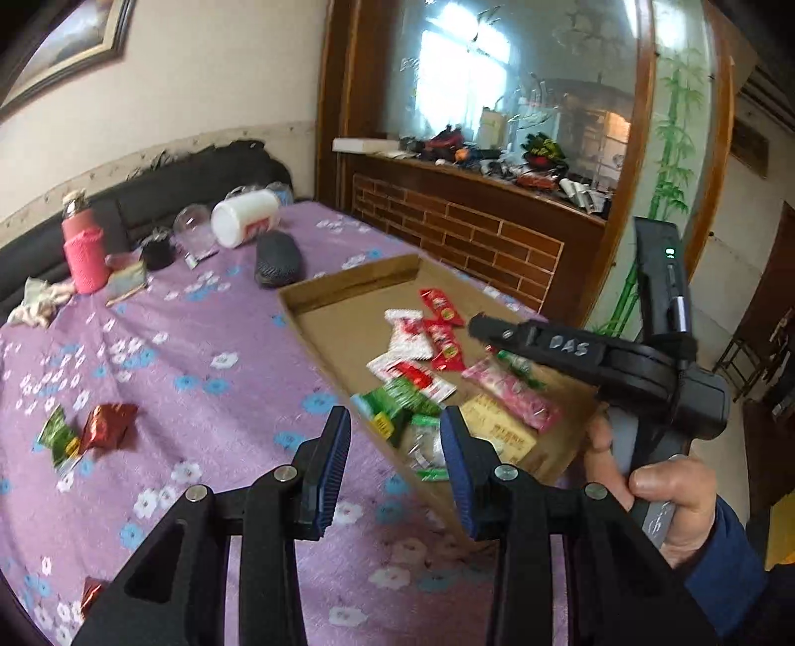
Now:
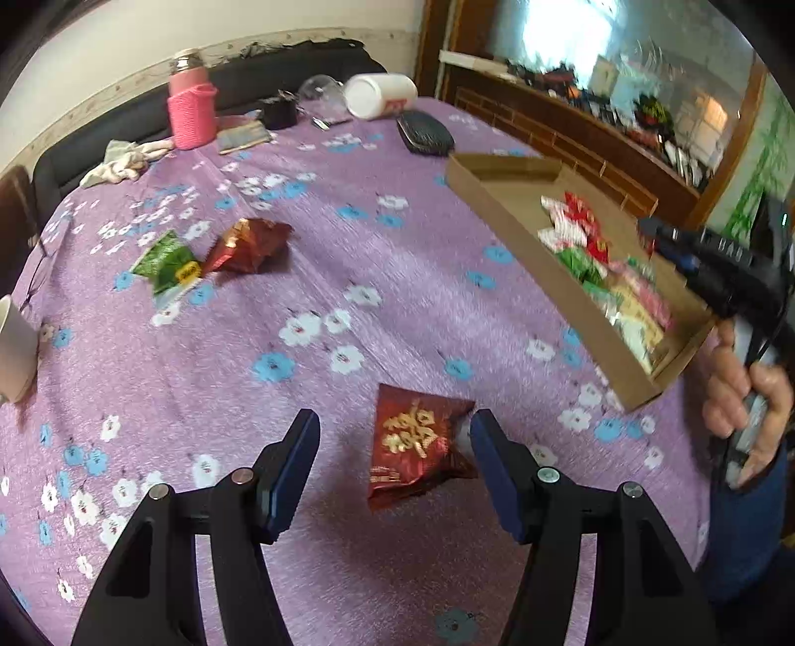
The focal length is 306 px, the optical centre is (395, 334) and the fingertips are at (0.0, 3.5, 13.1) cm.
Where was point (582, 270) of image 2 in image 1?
[397, 408]
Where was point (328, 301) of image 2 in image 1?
[162, 478]
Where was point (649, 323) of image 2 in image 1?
[513, 434]
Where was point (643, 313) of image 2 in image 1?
[504, 424]
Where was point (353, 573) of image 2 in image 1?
out of view
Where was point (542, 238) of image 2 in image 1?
[373, 369]
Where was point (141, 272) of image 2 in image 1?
[44, 444]
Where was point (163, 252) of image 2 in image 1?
[53, 430]
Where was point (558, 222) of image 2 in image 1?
[393, 342]
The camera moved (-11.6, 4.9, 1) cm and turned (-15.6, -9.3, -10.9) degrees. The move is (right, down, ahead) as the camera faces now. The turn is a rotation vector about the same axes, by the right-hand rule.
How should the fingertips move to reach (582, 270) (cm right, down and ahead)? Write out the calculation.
Match in image 1: (397, 408)
Lens distortion: too large to triangulate
Depth ≈ 20.6 cm
Right of the camera ≈ 14.8 cm
Down from the camera ≈ -5.1 cm
Offset = (right, down, depth) − fingertips = (14.8, -5.1, 20.6) − (0.0, 3.5, 13.1) = (14.8, -8.6, 7.5) cm
Would closing now pinch that exact spot? no
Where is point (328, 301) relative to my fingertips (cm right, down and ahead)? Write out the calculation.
Match in image 1: (162, 478)
Lens distortion: too large to triangulate
Depth ≈ 19.9 cm
Right of the camera = (x − centre x) × depth ÷ focal length = (328 − 395) × 19.9 ÷ 306 = -4.4 cm
Down from the camera = (y − centre y) × depth ÷ focal length = (301 − 334) × 19.9 ÷ 306 = -2.1 cm
Offset = (right, down, depth) − fingertips = (-4.4, -2.1, 19.9) − (0.0, 3.5, 13.1) = (-4.4, -5.6, 6.8) cm
Would closing now pinch that exact spot? no
